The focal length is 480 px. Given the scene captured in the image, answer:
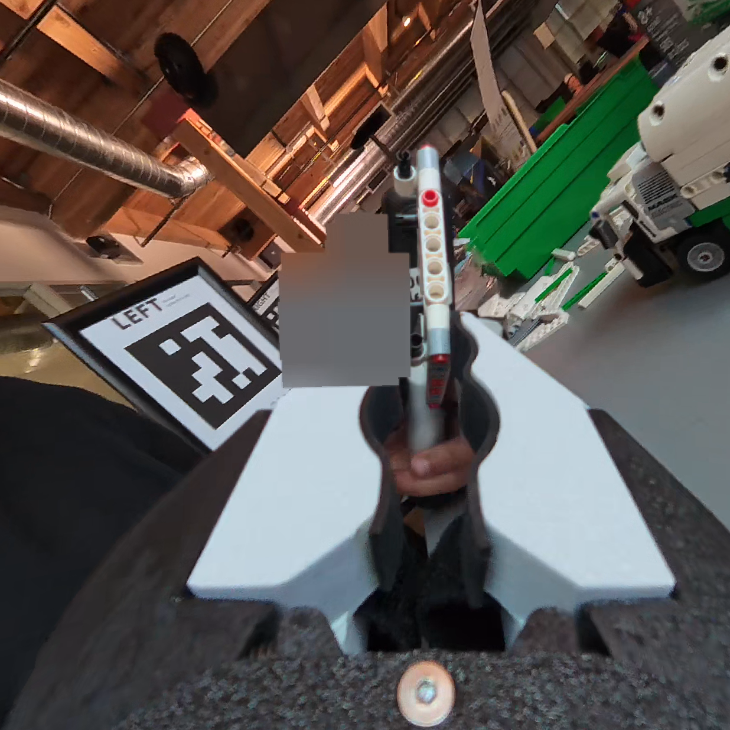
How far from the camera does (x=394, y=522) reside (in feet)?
0.266

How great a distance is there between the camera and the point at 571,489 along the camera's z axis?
2.87 inches

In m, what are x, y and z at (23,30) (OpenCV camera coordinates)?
(-1.609, -1.623, 2.600)

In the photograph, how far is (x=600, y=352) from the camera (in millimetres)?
294

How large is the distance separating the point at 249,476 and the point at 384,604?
190 millimetres

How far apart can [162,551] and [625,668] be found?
6.2 centimetres

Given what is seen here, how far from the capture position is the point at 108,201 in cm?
413.2

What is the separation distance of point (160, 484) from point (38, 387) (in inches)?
4.87

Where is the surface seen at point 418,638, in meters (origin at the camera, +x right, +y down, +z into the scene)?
(0.027, 0.125, 0.215)

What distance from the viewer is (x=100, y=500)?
0.321 meters

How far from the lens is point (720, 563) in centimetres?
5.9

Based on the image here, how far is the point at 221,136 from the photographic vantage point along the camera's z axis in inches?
161.96

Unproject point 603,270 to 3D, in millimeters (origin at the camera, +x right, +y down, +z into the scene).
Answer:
(218, -85, 401)

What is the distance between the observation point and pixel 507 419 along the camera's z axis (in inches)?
3.49

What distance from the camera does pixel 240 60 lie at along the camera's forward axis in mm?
3961
